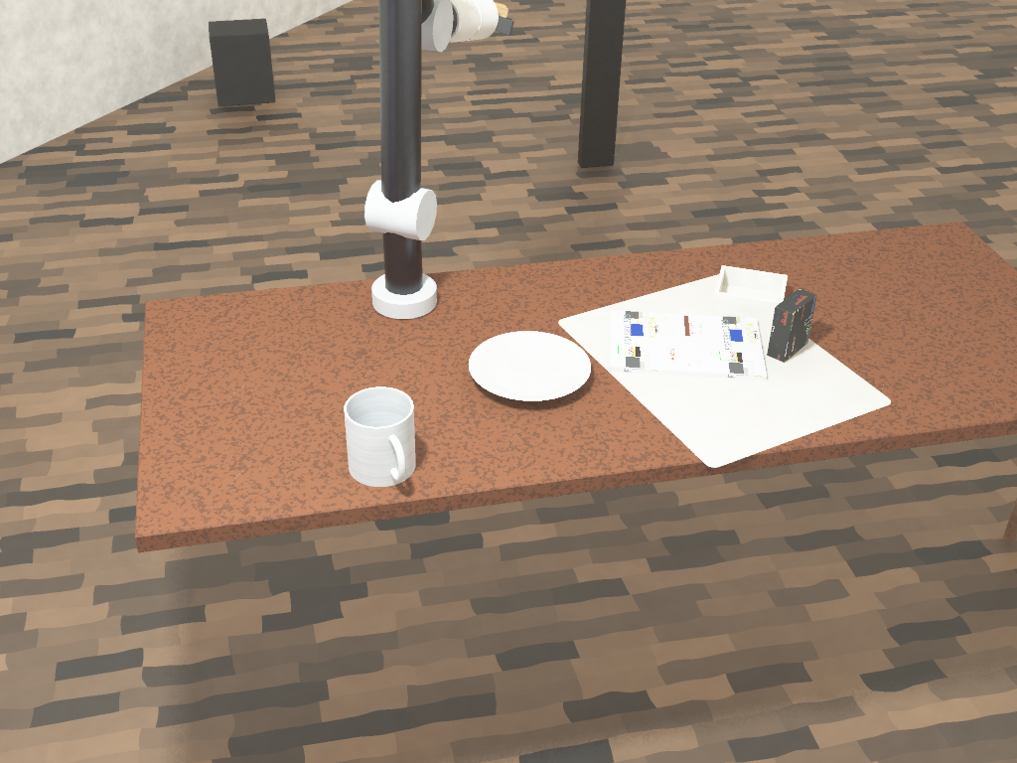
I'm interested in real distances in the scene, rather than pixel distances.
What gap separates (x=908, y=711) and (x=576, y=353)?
101.6cm

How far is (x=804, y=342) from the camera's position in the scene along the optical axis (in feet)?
6.044

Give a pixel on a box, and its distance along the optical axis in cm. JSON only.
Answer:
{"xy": [792, 325], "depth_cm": 177.1}

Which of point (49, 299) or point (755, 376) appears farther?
point (49, 299)

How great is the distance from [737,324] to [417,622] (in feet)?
3.063

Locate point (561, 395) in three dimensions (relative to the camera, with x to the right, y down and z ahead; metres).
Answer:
(0.076, 0.020, 1.692)

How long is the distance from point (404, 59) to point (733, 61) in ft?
11.635

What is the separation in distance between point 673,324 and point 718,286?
0.111m

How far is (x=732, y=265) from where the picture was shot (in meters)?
2.048

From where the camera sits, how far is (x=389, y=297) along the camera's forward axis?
73.92 inches

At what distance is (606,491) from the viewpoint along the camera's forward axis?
2.713 metres

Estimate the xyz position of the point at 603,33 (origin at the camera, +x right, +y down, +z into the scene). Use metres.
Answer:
(0.304, -1.117, 3.818)

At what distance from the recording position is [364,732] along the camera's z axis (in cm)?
215.9

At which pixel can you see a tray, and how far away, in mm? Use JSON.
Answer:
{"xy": [749, 292], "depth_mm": 1970}

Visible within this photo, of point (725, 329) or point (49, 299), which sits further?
point (49, 299)

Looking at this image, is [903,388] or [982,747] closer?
[903,388]

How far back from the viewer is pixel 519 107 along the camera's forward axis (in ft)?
14.776

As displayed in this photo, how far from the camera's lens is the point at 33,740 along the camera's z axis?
83.95 inches

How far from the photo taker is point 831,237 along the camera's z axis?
213.5 centimetres
